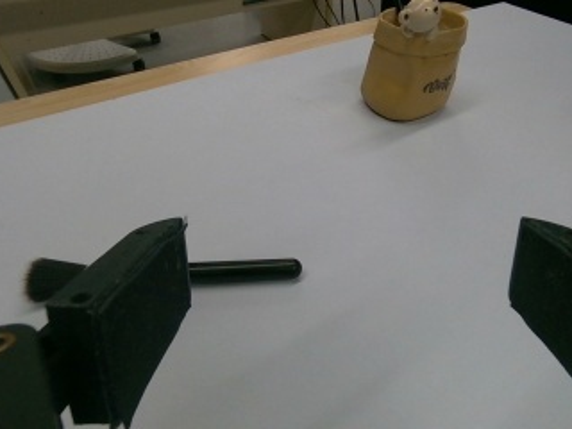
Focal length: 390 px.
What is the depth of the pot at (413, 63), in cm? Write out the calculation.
Actual size ~ 7.7 cm
Edges: (370, 49), (456, 70)
Size in the image = sqrt((456 - 370)**2 + (70 - 49)**2) = 89 px
Distance from the camera = focal length * actual size / size in the image = 390 * 7.7 / 89 = 33.7 cm
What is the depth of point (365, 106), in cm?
37.0
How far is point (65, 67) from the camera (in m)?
1.578
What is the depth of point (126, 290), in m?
0.068
